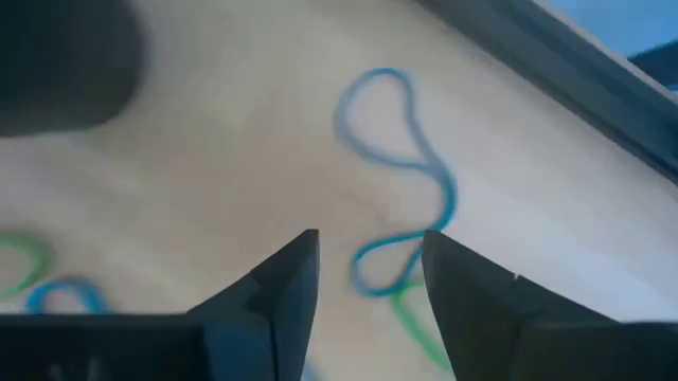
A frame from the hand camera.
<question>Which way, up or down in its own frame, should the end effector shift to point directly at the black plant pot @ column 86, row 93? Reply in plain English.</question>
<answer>In the end effector's frame, pointing straight at the black plant pot @ column 86, row 93 requires the gripper to move up.</answer>
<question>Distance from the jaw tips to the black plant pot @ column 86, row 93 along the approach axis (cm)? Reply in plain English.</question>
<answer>The remaining forward travel before the fingers are even with the black plant pot @ column 86, row 93 is 4.9 centimetres.</answer>
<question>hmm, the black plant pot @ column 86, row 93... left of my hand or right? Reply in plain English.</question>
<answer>The black plant pot @ column 86, row 93 lies to the gripper's left.</answer>
